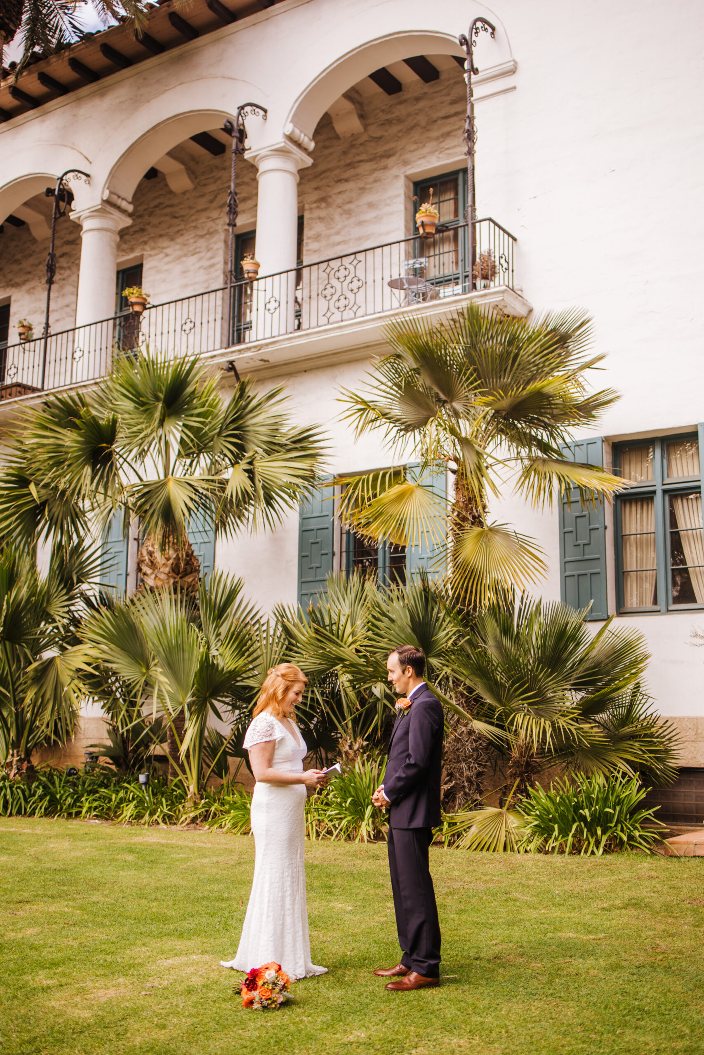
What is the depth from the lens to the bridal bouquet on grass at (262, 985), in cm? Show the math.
Edge pixels: (240, 995), (293, 995)
Real size across the line of sight ~ 22.2 cm
Apparent size = 293 - 240 = 53 px
Focal length ~ 990 px
Depth = focal length * real size / apparent size = 990 * 22.2 / 53 = 414.7 cm
